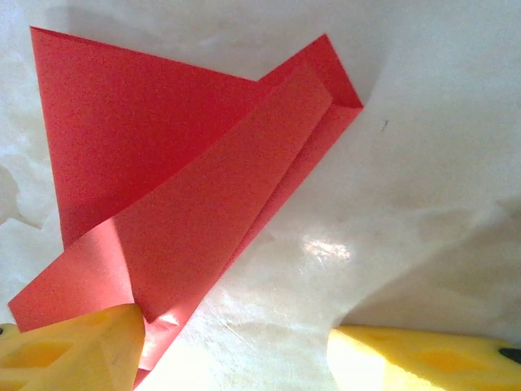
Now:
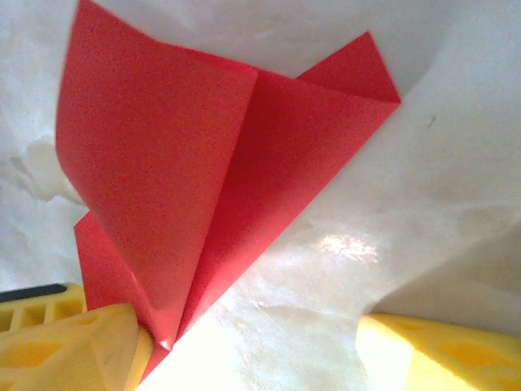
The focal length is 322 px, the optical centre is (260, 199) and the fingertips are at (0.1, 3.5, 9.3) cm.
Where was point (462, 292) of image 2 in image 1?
[430, 300]
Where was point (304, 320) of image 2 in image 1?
[275, 337]
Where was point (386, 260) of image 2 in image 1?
[351, 270]
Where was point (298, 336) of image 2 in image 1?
[270, 354]
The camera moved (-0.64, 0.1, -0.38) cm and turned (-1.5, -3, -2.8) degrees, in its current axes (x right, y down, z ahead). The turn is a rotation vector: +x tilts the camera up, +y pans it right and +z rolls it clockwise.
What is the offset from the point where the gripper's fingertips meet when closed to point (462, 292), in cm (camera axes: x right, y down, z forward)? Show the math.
In image 1: (430, 300)
Lens distortion: small, but the point shifts too little to triangulate reliably
Depth ≈ 7.3 cm
Right of the camera = (x − centre x) × depth ÷ focal length = (462 − 260) × 7.3 ÷ 322 = 4.6 cm
Down from the camera = (y − centre y) × depth ÷ focal length = (292 − 199) × 7.3 ÷ 322 = 2.1 cm
From the fingertips = (right, down, depth) − fingertips = (4.6, 2.1, 7.3) − (0.1, 3.5, 9.3) = (4.5, -1.4, -2.0) cm
Would the fingertips close on that exact spot? no
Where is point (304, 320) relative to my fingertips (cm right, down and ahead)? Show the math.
In image 1: (275, 337)
Lens distortion: small
Corrected for the turn = (275, 337) rotated by (1.5, 3, 2.8) degrees = (285, 329)
Parallax in x = 285 − 304 = -19 px
Pixels from centre = 285 − 260 = 25 px
Depth = (focal length × move right − pixels from centre × move ahead) ÷ parallax = (322 × (-0.64) − 25 × (-0.38)) ÷ (-19) = (-206.08 − (-9.5)) ÷ (-19) = -196.58 ÷ (-19) = 10.3 cm
Right of the camera = (x − centre x) × depth ÷ focal length = (304 − 260) × 10.3 ÷ 322 = 1.4 cm
Down from the camera = (y − centre y) × depth ÷ focal length = (320 − 199) × 10.3 ÷ 322 = 3.9 cm
From the fingertips = (right, down, depth) − fingertips = (1.4, 3.9, 10.3) − (0.1, 3.5, 9.3) = (1.3, 0.4, 1.0) cm
Would the fingertips close on that exact spot? maybe
